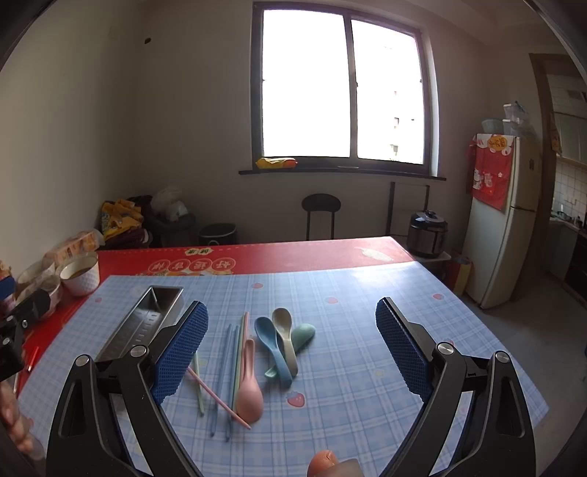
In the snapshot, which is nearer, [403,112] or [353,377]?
[353,377]

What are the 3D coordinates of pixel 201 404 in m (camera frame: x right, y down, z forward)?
(-0.123, 0.224, 0.241)

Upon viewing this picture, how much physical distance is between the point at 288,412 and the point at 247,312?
230 millimetres

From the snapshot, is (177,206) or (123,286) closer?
(123,286)

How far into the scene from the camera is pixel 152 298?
45.1cm

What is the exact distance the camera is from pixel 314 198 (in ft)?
4.53

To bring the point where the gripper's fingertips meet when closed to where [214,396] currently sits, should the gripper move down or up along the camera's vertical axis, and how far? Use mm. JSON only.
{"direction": "down", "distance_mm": 174}

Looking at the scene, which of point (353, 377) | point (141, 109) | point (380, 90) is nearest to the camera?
point (353, 377)

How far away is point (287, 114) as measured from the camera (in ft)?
4.47

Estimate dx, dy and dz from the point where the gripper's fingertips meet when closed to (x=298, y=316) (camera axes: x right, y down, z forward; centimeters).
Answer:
(1.7, 10.7, 30.6)

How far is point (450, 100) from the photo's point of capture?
119.5cm

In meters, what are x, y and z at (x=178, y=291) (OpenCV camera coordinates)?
(-0.246, 0.106, 0.453)

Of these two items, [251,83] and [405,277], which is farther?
[251,83]

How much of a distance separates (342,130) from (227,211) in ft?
3.18

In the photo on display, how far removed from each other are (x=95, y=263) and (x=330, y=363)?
2.197 ft

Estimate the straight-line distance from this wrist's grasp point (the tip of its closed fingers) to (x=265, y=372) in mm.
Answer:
225

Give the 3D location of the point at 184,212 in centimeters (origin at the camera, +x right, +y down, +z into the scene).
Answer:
(-59.9, -17.7, 119.1)

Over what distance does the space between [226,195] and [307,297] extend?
3.542 ft

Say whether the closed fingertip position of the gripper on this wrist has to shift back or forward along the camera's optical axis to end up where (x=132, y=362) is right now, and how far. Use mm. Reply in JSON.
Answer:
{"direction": "back", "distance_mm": 71}

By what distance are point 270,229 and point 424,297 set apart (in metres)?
1.14

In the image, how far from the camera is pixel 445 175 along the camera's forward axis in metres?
1.44

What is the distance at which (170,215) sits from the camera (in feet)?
3.83

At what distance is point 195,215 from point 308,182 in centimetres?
76.8

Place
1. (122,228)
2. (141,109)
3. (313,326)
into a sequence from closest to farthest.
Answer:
(313,326), (122,228), (141,109)

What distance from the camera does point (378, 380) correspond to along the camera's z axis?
0.28 metres

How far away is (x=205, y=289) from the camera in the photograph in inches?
20.61

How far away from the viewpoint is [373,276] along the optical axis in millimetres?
561
